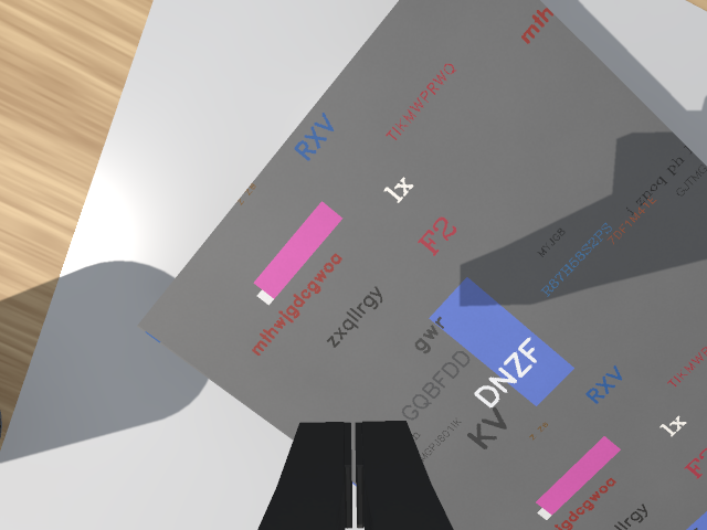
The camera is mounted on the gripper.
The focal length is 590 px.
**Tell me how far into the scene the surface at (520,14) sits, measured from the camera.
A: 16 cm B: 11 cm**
A: 16 cm

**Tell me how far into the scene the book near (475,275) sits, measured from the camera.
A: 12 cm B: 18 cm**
B: 18 cm

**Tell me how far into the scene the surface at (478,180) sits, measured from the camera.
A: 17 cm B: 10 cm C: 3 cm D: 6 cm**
A: 17 cm

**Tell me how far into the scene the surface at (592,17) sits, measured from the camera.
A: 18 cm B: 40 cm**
A: 18 cm

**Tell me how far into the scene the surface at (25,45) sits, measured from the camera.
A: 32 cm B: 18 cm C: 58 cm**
B: 18 cm

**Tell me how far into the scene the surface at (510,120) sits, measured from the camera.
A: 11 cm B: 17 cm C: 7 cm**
B: 17 cm

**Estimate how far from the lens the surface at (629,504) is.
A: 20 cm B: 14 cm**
A: 20 cm

